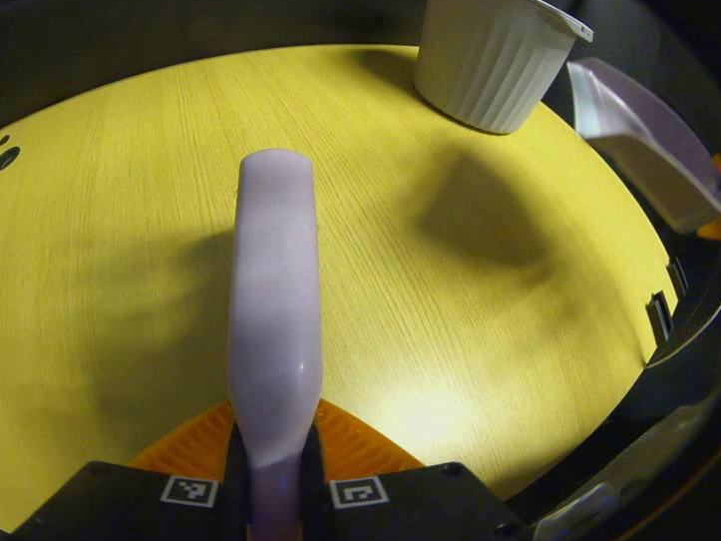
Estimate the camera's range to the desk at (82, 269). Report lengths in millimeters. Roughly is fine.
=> 194 mm.
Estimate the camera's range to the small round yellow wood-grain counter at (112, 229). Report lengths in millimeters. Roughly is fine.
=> 216 mm.
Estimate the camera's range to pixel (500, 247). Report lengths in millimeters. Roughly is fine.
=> 314 mm.
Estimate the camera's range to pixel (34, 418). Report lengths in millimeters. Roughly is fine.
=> 127 mm.
